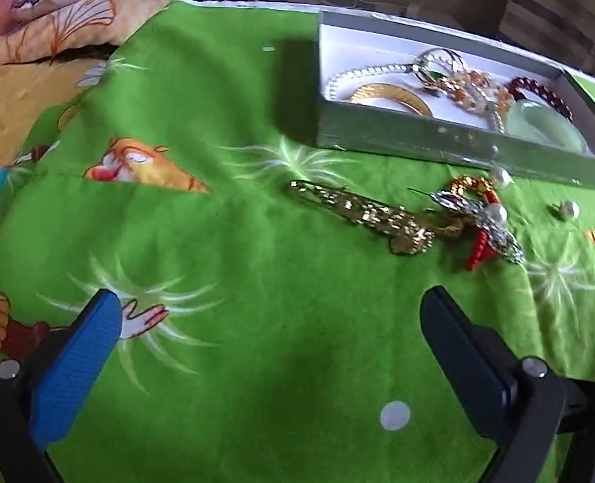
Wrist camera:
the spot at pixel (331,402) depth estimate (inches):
5.0
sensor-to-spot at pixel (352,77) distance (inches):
10.0
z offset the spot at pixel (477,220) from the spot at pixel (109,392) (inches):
1.8
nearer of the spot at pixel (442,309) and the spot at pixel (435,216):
spot at pixel (442,309)
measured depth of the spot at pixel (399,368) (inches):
5.3
